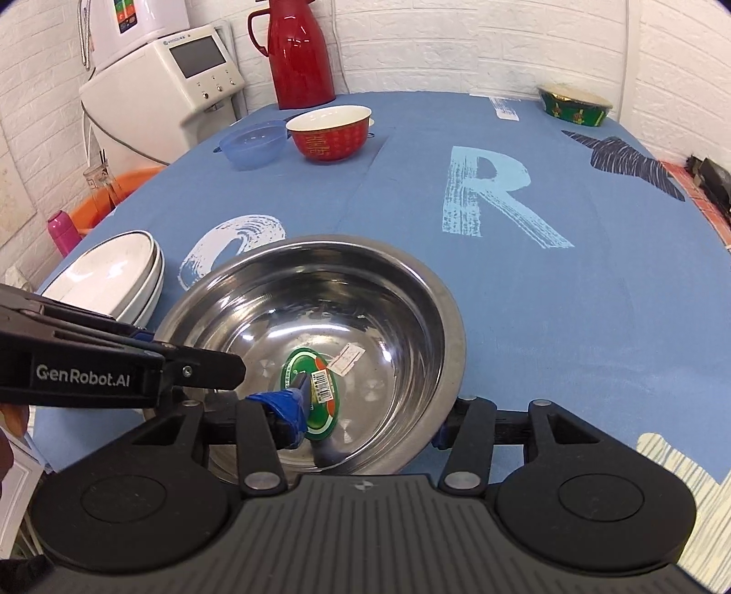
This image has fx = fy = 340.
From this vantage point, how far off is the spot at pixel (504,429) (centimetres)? Looks like 8.3 centimetres.
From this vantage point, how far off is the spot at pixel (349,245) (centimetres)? Looks like 16.7 centimetres.
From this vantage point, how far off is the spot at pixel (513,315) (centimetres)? Looks like 20.9 centimetres.
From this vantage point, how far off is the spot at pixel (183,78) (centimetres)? Looks like 57.4 centimetres.
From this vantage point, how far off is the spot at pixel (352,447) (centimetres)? Looks like 13.7 centimetres.
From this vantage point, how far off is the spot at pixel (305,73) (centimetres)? Looks like 62.6 centimetres.
